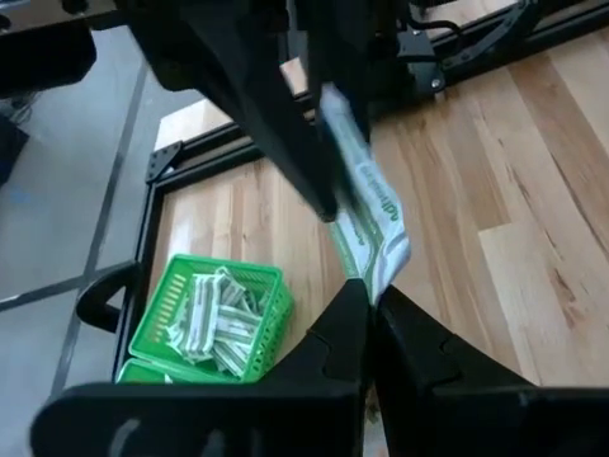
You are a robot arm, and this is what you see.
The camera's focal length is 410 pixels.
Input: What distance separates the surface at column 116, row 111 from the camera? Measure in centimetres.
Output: 285.9 centimetres or so.
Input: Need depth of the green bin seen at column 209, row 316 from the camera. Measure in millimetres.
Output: 412 millimetres or so.
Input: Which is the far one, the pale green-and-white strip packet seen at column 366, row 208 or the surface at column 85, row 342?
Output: That's the surface at column 85, row 342.
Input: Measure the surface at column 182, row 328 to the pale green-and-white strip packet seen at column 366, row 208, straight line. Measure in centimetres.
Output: About 36.4 centimetres apart.
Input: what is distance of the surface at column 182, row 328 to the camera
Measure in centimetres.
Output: It's 41.8 centimetres away.
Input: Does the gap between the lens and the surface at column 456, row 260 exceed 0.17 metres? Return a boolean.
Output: True
